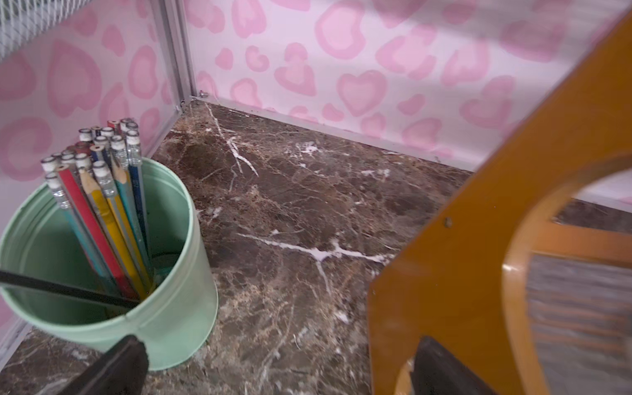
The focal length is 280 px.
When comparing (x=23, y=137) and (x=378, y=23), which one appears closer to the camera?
(x=23, y=137)

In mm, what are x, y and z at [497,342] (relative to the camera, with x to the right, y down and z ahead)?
(83, 63, 144)

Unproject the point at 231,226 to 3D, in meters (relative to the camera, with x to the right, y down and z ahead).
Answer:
(-0.106, 0.034, 0.330)

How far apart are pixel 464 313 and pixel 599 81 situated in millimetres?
113

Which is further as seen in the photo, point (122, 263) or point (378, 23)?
point (378, 23)

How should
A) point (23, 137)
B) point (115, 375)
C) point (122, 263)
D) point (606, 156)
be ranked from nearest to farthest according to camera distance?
point (115, 375)
point (606, 156)
point (122, 263)
point (23, 137)

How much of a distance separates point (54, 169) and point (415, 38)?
1.259 feet

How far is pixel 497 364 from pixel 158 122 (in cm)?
45.0

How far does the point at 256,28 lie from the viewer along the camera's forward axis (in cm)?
38.0

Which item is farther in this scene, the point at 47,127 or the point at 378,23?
the point at 378,23

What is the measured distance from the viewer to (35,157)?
239 millimetres

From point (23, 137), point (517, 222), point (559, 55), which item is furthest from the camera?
point (559, 55)

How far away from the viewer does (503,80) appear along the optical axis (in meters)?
0.378

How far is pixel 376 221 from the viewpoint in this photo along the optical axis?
1.232 ft

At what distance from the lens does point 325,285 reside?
1.034 feet

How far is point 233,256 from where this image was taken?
0.311m

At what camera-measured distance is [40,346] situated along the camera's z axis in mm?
222

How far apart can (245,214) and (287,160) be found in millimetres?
104

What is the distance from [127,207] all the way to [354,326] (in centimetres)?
24.0

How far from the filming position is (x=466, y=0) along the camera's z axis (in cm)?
32.2

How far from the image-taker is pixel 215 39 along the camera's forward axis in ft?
1.311

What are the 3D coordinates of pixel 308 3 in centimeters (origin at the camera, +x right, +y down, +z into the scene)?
(-1.2, -22.5, 34.4)

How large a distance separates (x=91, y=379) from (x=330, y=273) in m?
0.270
